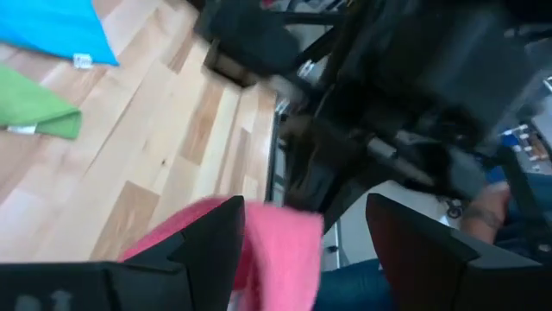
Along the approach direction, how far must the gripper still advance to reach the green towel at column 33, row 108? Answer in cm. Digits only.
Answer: 20.1
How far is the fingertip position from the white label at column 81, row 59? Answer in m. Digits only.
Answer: 0.402
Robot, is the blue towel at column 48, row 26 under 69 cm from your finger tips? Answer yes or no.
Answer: yes
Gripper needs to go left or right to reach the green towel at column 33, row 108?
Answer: left
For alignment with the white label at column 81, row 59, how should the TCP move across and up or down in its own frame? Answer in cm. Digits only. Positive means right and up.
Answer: [-27.2, 5.4]
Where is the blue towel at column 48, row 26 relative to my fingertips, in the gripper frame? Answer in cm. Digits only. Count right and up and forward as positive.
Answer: [-30.4, 9.3, 29.0]
